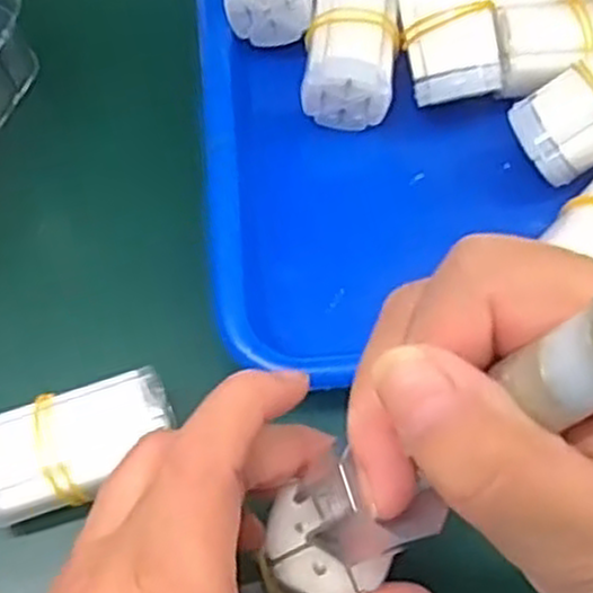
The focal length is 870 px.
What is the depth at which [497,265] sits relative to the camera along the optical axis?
0.169 m

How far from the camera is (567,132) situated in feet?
1.093

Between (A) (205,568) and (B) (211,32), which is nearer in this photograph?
(A) (205,568)

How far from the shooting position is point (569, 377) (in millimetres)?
154

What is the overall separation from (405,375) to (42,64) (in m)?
0.295

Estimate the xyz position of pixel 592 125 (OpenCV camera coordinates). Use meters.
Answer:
(0.111, -0.064, 0.329)

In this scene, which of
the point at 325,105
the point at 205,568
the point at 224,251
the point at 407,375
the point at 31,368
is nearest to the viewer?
the point at 407,375

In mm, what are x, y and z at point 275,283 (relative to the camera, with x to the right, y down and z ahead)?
(-8, -5, 346)

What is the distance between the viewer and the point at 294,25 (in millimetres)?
368

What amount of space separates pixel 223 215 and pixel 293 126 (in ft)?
0.236

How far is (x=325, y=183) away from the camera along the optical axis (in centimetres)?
37.1

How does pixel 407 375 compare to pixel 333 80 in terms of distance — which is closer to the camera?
pixel 407 375

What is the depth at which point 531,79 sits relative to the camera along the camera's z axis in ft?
1.171

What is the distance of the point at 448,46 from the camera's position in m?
0.349

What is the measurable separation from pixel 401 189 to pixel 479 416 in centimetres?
21.8

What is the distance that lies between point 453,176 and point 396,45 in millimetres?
58

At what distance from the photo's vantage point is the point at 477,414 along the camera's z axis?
16.0 cm

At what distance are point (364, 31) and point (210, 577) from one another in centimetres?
23.6

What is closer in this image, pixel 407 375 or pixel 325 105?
pixel 407 375

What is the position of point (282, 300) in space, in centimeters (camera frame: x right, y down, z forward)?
(-0.6, 0.2, 34.2)

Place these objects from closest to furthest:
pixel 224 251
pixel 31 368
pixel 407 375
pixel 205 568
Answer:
pixel 407 375 → pixel 205 568 → pixel 224 251 → pixel 31 368

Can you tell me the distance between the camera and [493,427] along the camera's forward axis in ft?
0.520

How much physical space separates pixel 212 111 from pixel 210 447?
179 mm
